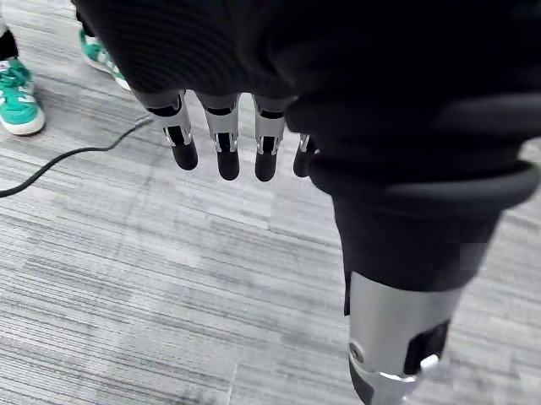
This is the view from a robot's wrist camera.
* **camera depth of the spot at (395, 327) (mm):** 62
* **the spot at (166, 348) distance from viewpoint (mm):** 468
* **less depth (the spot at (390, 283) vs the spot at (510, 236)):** spot at (390, 283)
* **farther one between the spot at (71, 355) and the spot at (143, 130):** spot at (143, 130)
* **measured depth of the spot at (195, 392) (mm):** 445
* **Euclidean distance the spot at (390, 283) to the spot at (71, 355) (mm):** 586
